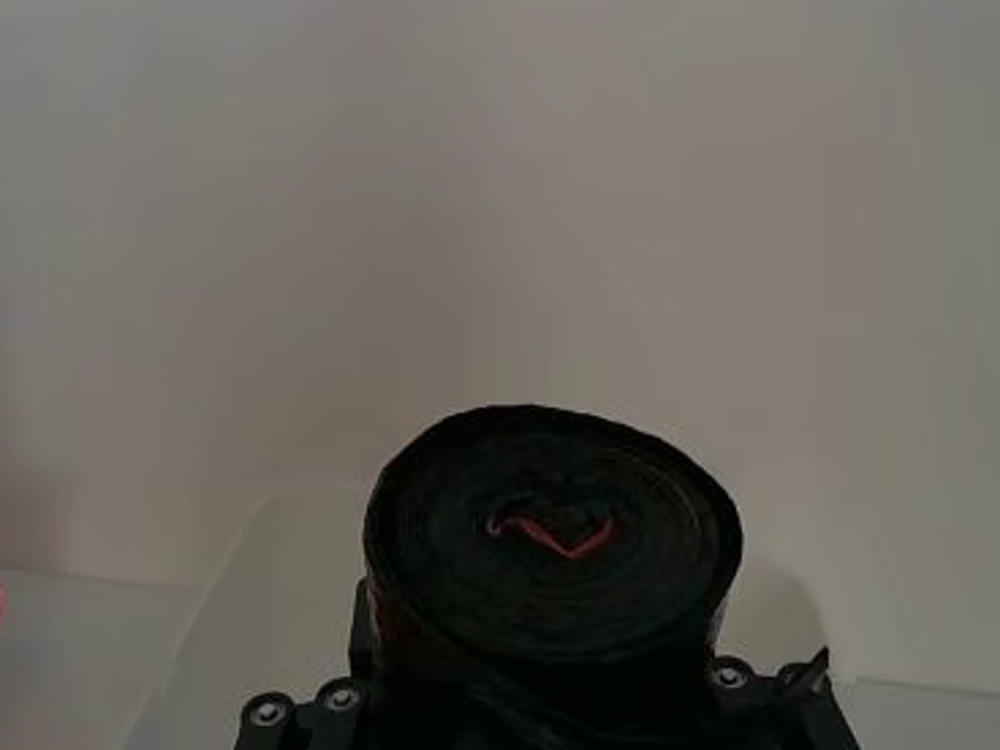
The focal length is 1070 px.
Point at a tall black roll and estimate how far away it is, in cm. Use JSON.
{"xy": [552, 555], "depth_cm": 13.1}
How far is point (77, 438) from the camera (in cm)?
46.6
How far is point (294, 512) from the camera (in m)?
0.379
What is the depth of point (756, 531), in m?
0.464
